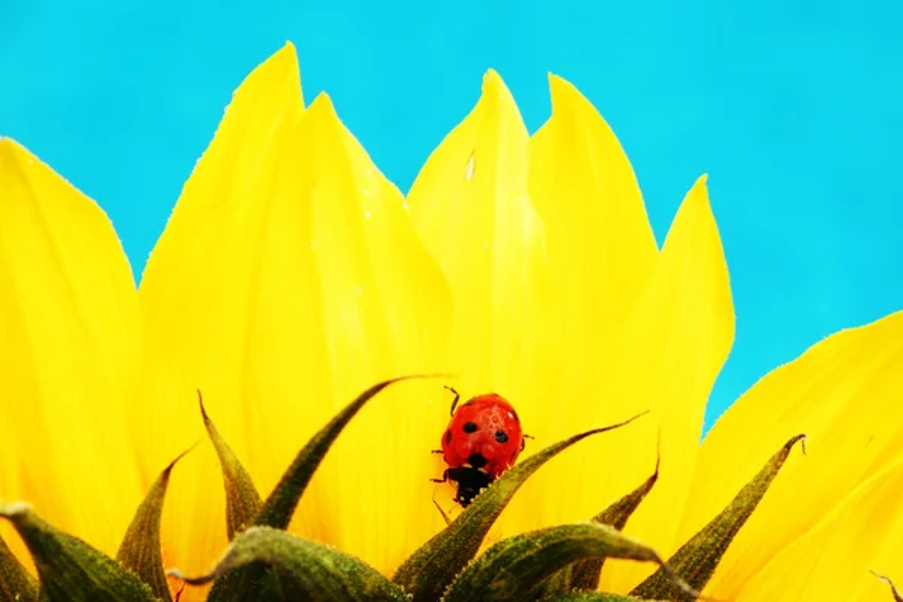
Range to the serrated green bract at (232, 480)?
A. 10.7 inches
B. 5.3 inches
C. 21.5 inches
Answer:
B
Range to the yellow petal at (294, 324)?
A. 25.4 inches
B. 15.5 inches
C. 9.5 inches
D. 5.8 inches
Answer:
D
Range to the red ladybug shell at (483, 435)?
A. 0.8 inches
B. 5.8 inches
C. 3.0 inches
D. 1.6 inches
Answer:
B
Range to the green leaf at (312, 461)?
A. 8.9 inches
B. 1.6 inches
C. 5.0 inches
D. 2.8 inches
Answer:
C
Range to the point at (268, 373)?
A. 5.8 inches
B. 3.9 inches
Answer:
A
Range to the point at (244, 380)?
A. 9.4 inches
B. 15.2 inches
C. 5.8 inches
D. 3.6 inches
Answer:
C
